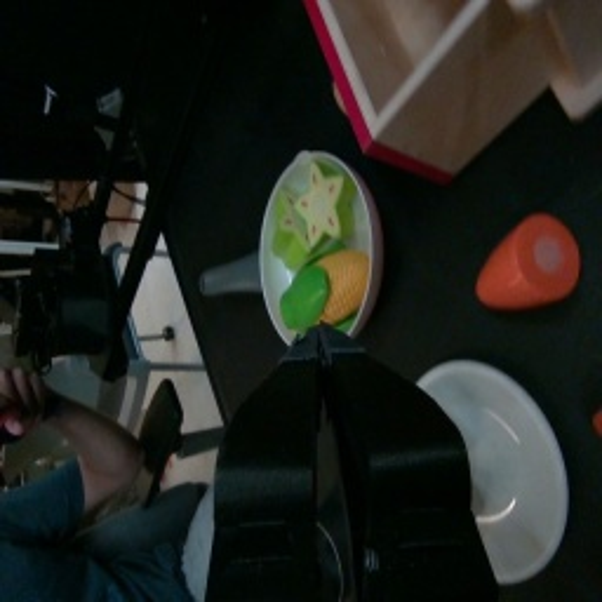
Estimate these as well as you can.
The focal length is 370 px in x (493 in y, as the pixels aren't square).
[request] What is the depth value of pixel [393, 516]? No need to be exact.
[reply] about 7 cm
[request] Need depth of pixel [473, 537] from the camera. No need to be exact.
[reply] about 7 cm
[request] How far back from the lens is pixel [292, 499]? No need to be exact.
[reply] about 7 cm
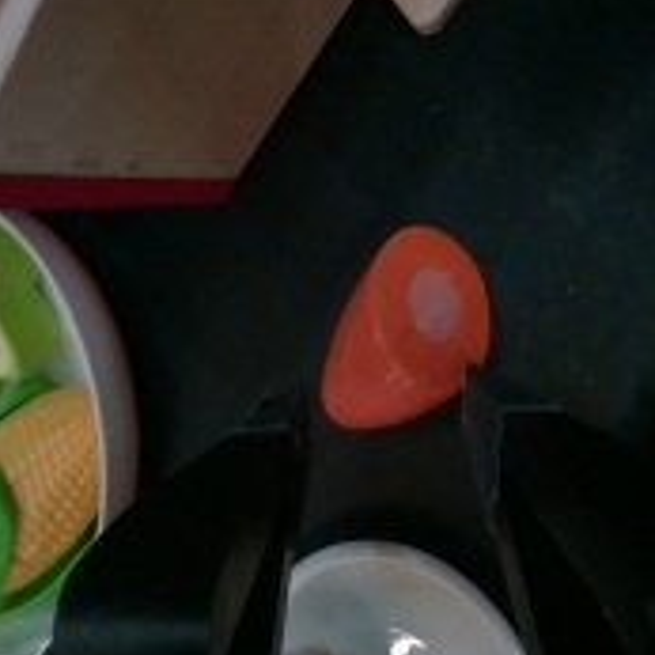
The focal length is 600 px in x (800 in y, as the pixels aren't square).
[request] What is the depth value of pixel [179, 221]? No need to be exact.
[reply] about 20 cm
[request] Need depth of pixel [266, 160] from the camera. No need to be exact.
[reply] about 19 cm
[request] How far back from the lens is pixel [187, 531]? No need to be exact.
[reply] about 8 cm
